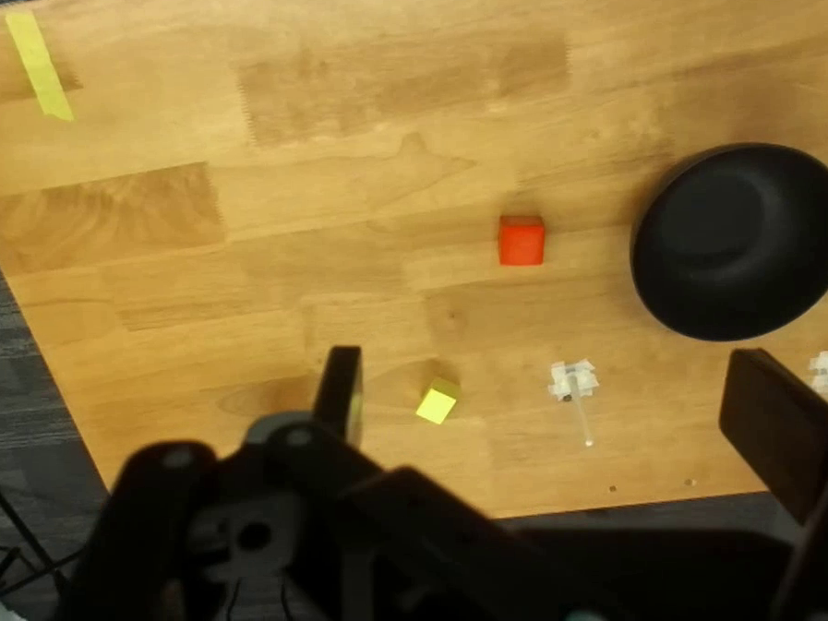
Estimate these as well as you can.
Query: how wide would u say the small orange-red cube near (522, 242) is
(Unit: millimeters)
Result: Roughly 40 millimeters.
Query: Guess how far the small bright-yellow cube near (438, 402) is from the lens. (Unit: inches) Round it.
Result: Around 26 inches.
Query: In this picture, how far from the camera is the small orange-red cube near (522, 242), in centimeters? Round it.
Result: I'd estimate 58 centimeters.
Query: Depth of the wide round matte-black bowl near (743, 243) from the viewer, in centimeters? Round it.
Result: Roughly 60 centimeters.
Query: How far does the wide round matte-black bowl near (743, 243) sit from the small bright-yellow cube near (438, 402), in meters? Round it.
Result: My estimate is 0.32 meters.
